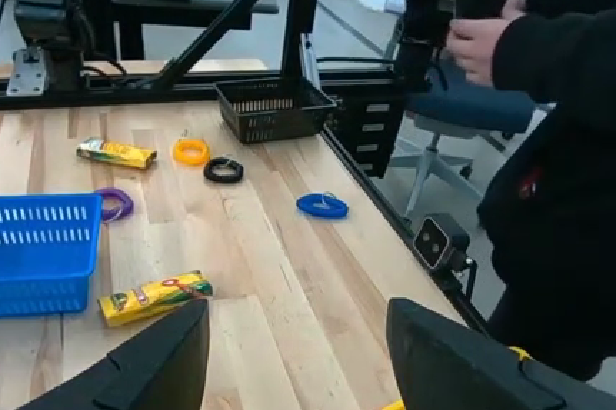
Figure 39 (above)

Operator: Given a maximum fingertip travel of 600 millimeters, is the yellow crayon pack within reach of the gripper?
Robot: yep
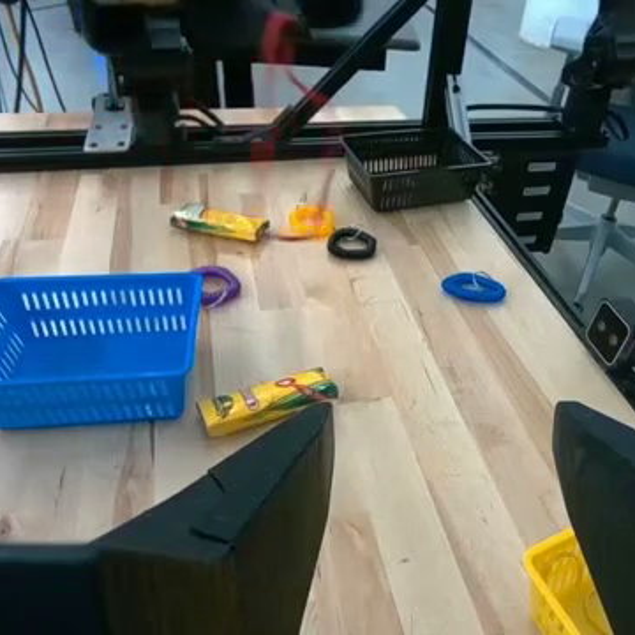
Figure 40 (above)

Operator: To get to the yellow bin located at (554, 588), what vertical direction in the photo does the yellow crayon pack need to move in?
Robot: down
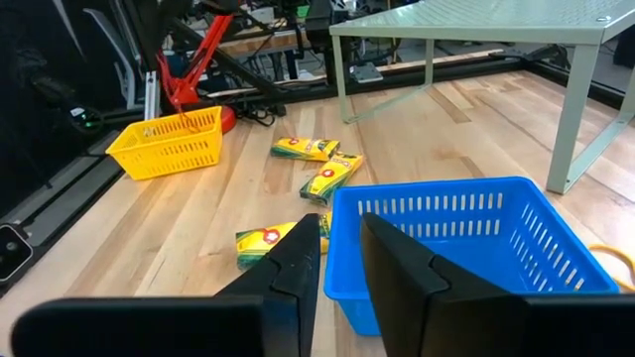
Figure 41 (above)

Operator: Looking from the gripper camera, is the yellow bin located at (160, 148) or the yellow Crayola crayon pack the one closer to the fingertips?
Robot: yellow Crayola crayon pack
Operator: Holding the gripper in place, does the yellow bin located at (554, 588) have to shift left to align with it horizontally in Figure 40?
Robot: yep
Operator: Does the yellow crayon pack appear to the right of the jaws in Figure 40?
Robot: nope
